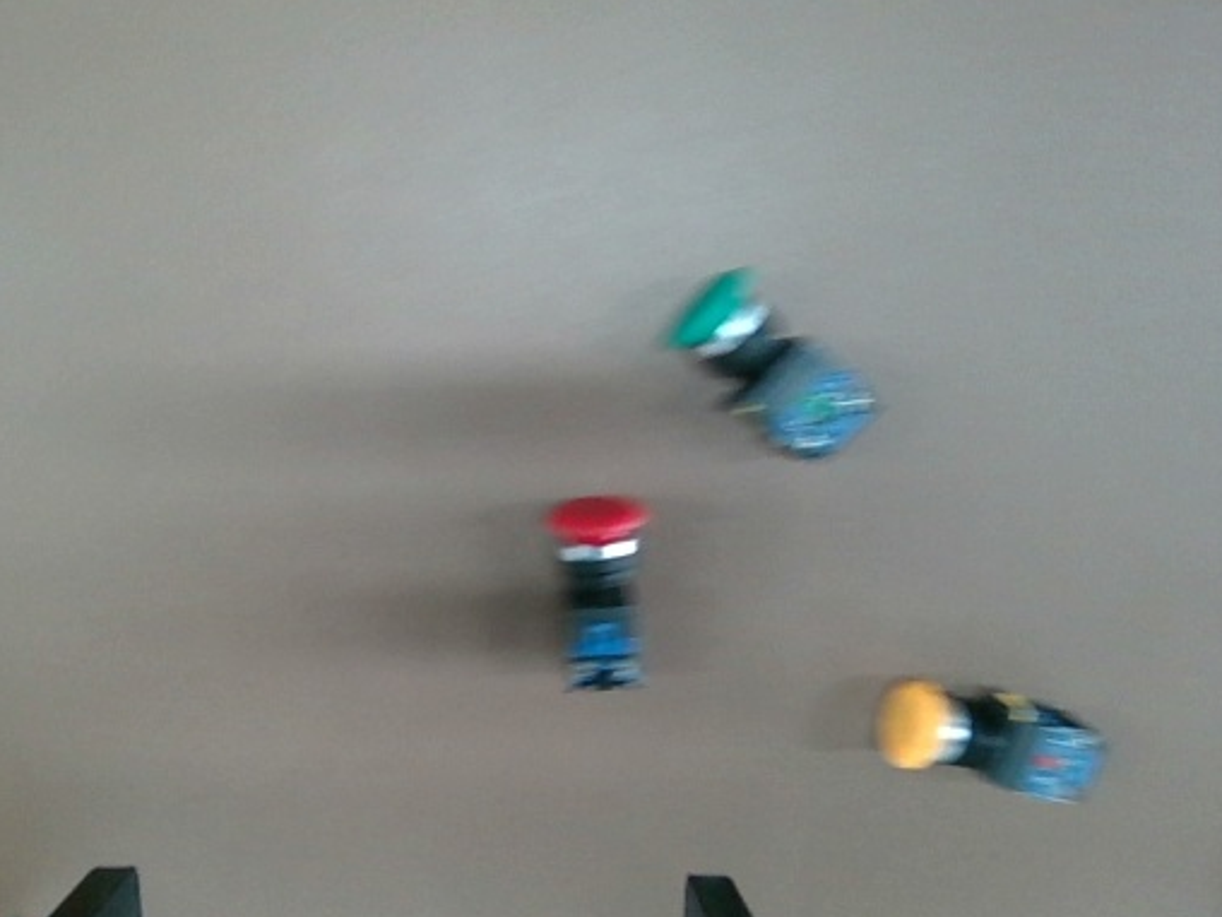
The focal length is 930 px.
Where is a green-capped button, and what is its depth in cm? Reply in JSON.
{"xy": [766, 364], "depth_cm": 36.3}
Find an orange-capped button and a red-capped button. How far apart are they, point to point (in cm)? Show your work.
Orange-capped button: pixel (980, 730), depth ≈ 39.6 cm
Red-capped button: pixel (597, 593), depth ≈ 38.9 cm
Difference across the image ≈ 17.5 cm
Depth difference = 39.6 - 38.9 = 0.7 cm
Straight-line distance = sqrt(difference across the image^2 + depth difference^2) = sqrt(17.5^2 + 0.7^2) = 17.5 cm
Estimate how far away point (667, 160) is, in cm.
36.7
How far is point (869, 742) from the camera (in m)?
0.43
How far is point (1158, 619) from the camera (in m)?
0.40
